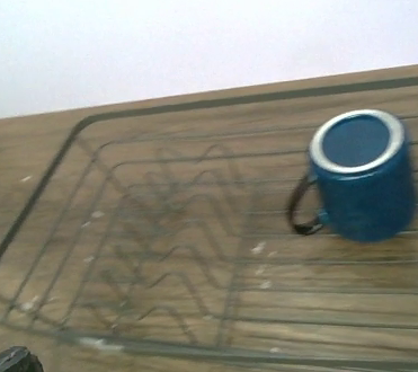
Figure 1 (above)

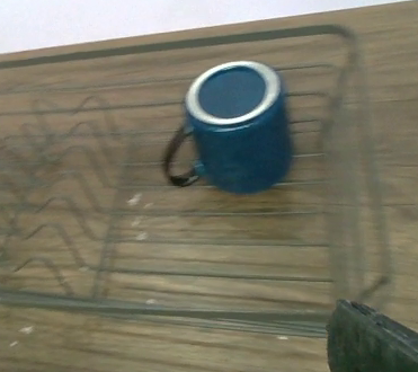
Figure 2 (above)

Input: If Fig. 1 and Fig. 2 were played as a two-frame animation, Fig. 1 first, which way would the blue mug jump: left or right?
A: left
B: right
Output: A
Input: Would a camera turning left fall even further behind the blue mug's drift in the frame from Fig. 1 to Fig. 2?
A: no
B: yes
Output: A
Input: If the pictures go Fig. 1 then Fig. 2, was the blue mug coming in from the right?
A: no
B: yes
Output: B
